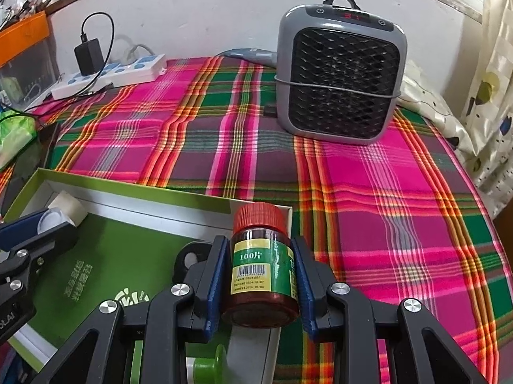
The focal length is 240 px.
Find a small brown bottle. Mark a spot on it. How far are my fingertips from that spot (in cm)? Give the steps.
Where the fingertips would meet: at (259, 249), depth ≈ 12.9 cm
Small brown bottle: at (262, 297), depth ≈ 7.9 cm
Ahead = object depth − fingertip depth = 7.9 − 12.9 = -5.0 cm
Right of the fingertips ≈ 0.1 cm
Down from the fingertips ≈ 0.4 cm
Distance = √(ahead² + right² + down²) = √((-5.0)² + 0.1² + 0.4²) = 5.0 cm
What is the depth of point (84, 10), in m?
0.34
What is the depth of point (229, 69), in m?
0.38
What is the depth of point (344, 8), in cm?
15.5
